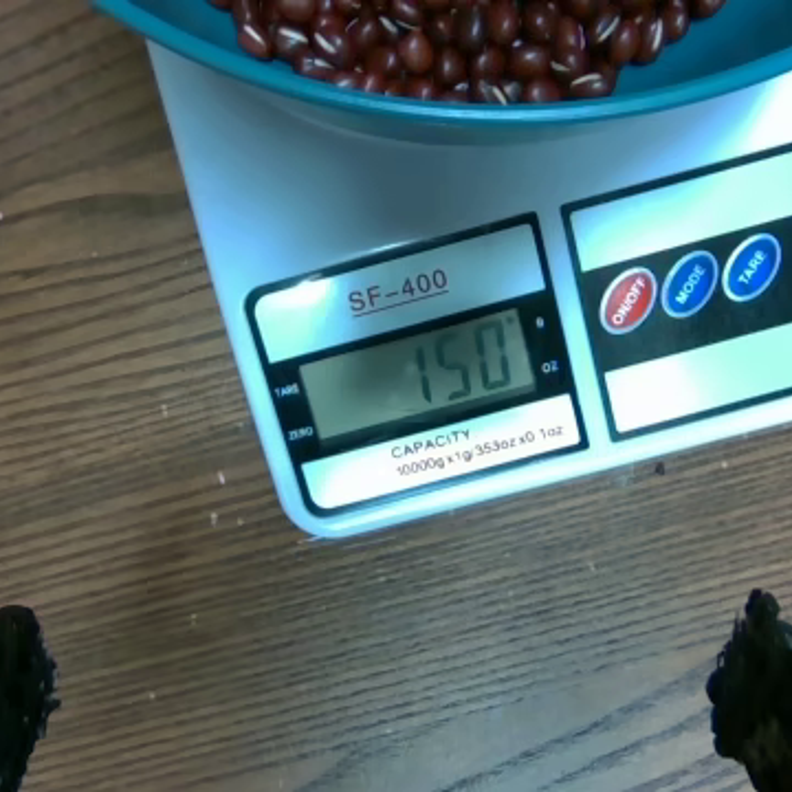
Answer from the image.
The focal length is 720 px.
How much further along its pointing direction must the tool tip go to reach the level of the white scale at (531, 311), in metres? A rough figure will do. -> Around 0.08 metres
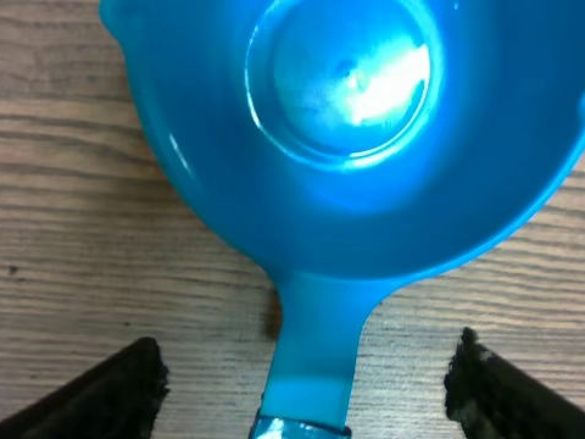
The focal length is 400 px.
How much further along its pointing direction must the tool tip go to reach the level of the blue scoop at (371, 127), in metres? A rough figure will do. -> Around 0.05 metres
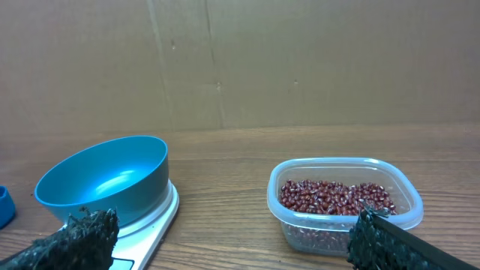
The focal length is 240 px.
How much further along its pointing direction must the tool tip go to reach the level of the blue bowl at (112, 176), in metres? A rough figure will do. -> Around 0.26 metres
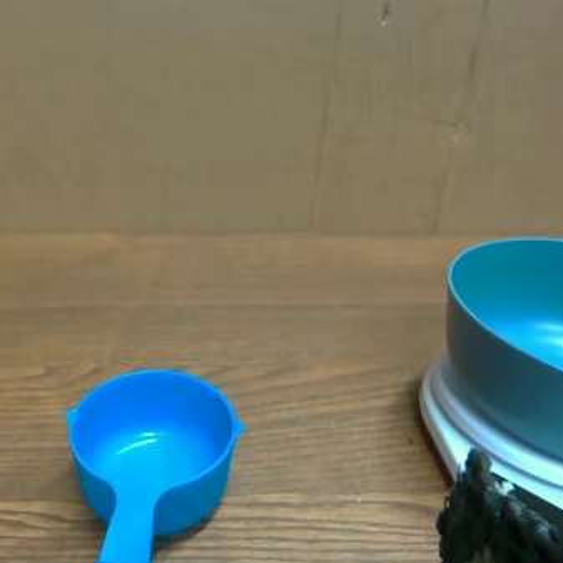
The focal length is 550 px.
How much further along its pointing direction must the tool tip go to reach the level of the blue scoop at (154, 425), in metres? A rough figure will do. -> Around 0.19 metres
